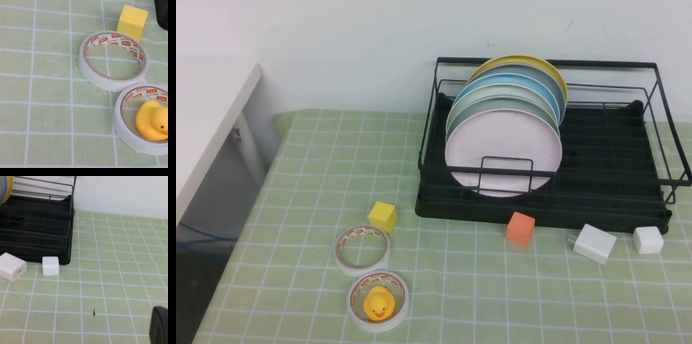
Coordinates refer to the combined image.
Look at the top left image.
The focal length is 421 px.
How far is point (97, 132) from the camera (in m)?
0.49
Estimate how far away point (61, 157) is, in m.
0.46
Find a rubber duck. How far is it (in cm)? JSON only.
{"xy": [152, 120], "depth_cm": 48.5}
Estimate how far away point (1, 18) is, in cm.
56.9
